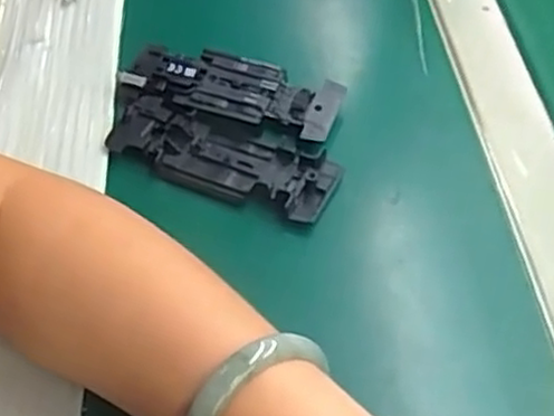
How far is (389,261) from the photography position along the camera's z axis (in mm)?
572

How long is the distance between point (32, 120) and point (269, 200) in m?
0.151

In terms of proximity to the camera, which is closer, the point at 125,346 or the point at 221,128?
the point at 125,346

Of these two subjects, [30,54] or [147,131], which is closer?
[147,131]

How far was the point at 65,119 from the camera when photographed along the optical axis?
45.4cm

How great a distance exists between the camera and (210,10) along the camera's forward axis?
57.8cm

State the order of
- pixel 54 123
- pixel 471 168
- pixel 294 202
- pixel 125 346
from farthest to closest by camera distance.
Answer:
pixel 471 168
pixel 54 123
pixel 294 202
pixel 125 346

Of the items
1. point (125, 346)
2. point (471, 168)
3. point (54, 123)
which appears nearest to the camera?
point (125, 346)

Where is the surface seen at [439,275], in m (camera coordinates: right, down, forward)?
(0.111, 0.047, 0.547)

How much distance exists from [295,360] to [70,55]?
0.291 m

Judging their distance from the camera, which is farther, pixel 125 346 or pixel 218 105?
pixel 218 105

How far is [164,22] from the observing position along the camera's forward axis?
583mm

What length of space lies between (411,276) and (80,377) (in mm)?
308

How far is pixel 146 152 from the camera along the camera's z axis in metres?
0.433

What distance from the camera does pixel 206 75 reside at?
46.2 centimetres

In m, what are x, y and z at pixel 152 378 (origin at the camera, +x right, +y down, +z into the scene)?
(-0.045, 0.062, 0.282)

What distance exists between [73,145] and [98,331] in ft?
0.569

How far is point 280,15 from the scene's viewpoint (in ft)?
1.899

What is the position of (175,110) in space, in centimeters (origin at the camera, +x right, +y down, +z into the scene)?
(-5.7, -5.5, 45.1)

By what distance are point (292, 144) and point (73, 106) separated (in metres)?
0.130

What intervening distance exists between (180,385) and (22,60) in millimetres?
290

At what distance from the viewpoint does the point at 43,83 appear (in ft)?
1.559

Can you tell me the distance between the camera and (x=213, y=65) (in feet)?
1.537
